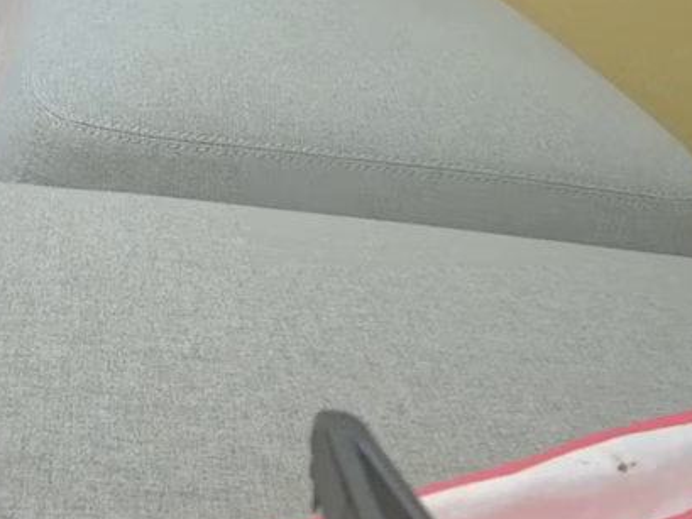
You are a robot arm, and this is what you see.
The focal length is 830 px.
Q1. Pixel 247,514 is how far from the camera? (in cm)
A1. 21.4 cm.

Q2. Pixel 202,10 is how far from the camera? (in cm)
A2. 69.8 cm.

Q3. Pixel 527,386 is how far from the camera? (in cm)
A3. 30.2 cm.

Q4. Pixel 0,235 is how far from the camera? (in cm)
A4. 31.9 cm.

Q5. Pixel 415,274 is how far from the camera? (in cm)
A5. 37.1 cm.

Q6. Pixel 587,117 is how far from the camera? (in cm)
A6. 71.1 cm.

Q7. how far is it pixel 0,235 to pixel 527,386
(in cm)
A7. 20.7 cm.

